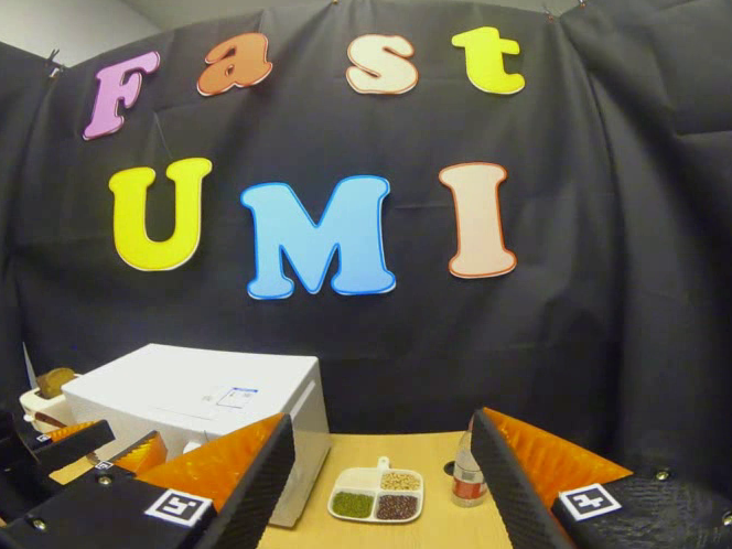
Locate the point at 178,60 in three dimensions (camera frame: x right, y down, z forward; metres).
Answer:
(-0.560, -0.707, 0.740)

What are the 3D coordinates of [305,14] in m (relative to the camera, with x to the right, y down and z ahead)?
(-0.183, -0.845, 0.741)

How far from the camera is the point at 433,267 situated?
75.8cm

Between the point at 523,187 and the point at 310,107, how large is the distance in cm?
54.8

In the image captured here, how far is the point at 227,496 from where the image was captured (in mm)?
77

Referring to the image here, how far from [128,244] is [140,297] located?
0.524ft

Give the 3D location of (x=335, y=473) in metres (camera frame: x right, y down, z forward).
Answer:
(-0.060, 0.420, 0.559)

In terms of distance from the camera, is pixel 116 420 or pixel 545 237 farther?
pixel 545 237

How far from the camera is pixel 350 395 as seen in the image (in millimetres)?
777

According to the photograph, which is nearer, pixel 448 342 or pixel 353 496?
pixel 353 496

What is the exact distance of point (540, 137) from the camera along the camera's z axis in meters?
0.72

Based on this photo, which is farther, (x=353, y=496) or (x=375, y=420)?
(x=375, y=420)

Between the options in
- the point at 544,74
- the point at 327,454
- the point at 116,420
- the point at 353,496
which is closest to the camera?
the point at 116,420

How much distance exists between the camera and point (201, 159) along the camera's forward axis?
2.481ft

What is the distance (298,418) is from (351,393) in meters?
0.30

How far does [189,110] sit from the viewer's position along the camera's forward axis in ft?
2.46

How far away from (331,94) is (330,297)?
550mm

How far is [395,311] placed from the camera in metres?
0.77

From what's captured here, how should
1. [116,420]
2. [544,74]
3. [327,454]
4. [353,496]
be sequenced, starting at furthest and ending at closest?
1. [544,74]
2. [327,454]
3. [353,496]
4. [116,420]

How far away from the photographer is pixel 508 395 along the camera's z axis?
75.0 cm

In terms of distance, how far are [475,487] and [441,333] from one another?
1.321 feet

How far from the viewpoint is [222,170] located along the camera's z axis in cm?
75.9

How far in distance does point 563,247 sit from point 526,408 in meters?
0.45
